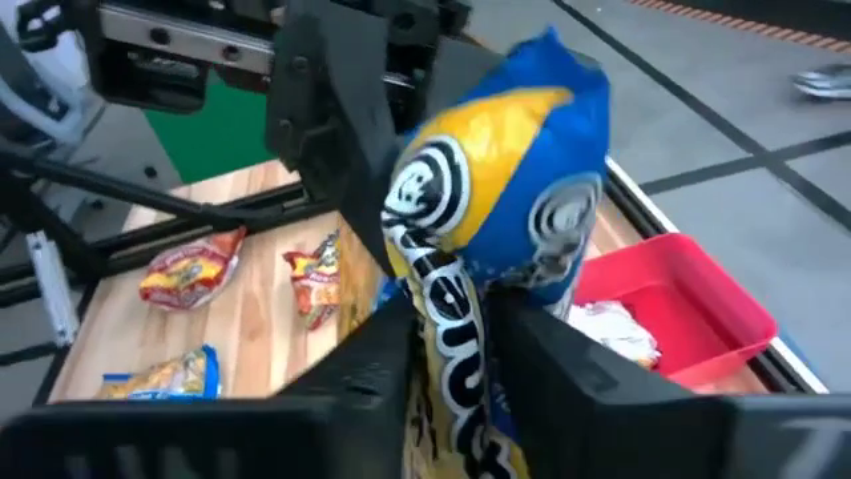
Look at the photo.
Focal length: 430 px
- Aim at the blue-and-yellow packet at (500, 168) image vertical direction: Up.
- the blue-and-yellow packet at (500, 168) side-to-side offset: Right 0.4cm.
